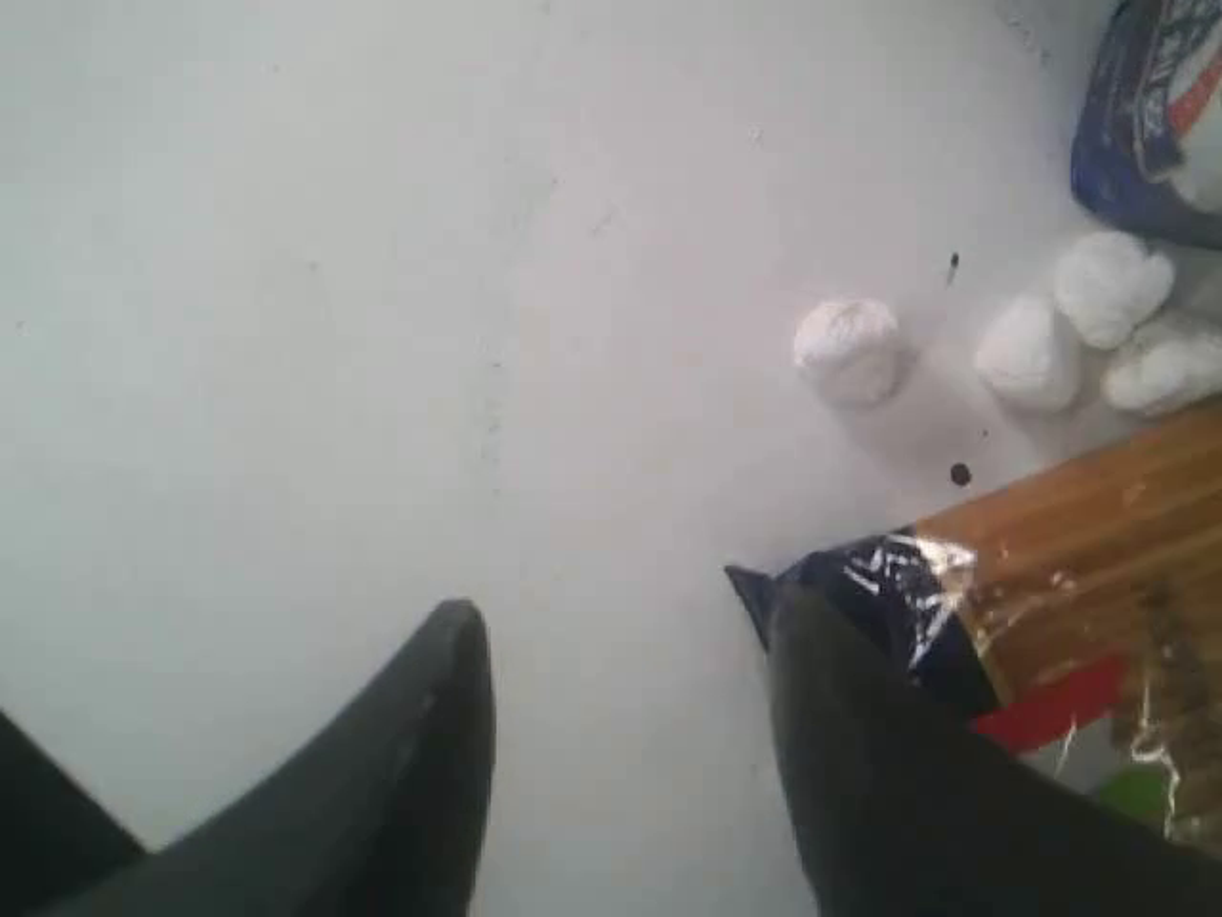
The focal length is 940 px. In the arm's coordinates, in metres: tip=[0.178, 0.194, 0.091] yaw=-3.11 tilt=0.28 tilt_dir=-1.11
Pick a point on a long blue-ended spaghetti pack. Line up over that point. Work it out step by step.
Long blue-ended spaghetti pack: pixel (1072, 554)
Where the gripper would land: (655, 534)
Offset right in the picture ≈ 0.077 m
Offset up in the picture ≈ 0.006 m (measured in the arm's xy plane; from this camera angle, the point appears below the landing spot)
Picture right, in the arm's axes = (cos(yaw), sin(yaw)) = (cos(-3.11), sin(-3.11)) = (-1.000, -0.032)
Picture up, in the arm's axes = (-sin(yaw), cos(yaw)) = (0.032, -1.000)
Move = offset right · picture right + offset up · picture up = 0.077 · (-1.000, -0.032) + 0.006 · (0.032, -1.000) = (-0.077, -0.008) m
Goal = tip + move = (0.178, 0.194) + (-0.077, -0.008) = (0.101, 0.186) m
Length of the move = √((-0.077)² + (-0.008)²) = 0.077 m
Already lined up (within 0.02 m)? 0.077 ≥ 0.02, so no
